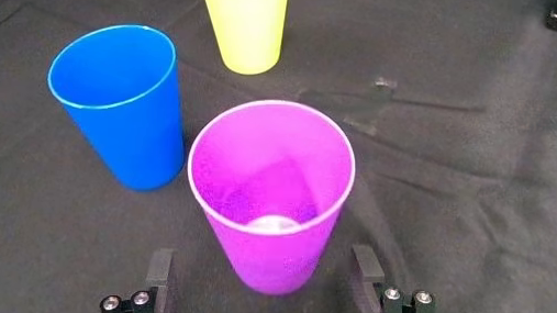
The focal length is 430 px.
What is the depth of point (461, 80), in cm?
30.2
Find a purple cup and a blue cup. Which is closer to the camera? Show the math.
Purple cup: pixel (270, 167), depth ≈ 21.2 cm
Blue cup: pixel (112, 79), depth ≈ 25.2 cm
Comparison: 21.2 < 25.2
Answer: purple cup
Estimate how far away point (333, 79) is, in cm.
31.3
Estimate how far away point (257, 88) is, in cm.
31.3
